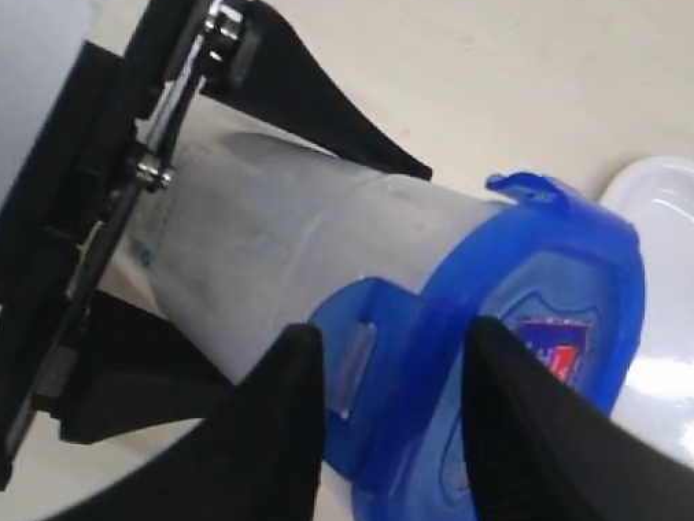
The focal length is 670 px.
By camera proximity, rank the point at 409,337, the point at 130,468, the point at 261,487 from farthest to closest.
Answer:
the point at 130,468 > the point at 409,337 > the point at 261,487

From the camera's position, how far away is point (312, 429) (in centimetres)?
10.4

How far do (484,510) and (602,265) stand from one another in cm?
5.5

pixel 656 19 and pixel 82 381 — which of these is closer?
pixel 82 381

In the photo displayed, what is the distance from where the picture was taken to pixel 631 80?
28.5 cm

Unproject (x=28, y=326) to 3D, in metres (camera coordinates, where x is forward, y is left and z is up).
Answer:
(0.130, 0.059, -0.012)

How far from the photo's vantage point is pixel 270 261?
0.470 ft

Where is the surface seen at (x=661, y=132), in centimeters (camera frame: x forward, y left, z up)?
(28.8, -13.6, 5.5)

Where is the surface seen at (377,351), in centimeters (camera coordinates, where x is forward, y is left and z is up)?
(11.3, -0.5, -1.5)

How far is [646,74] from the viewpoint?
0.286 m

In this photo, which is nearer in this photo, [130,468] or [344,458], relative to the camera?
[344,458]

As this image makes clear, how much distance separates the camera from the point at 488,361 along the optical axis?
0.099 meters

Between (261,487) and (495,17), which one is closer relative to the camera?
(261,487)

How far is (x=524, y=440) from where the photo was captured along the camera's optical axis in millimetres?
79

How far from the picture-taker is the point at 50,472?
0.877 feet

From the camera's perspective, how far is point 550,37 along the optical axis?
0.921 feet

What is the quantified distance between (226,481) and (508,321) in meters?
0.069

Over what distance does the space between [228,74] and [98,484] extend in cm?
19.3

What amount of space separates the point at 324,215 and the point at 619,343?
0.070 metres

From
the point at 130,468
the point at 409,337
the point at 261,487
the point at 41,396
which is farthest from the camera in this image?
the point at 130,468

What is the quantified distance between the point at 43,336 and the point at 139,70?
0.054 metres

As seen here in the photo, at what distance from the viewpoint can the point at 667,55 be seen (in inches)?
11.28
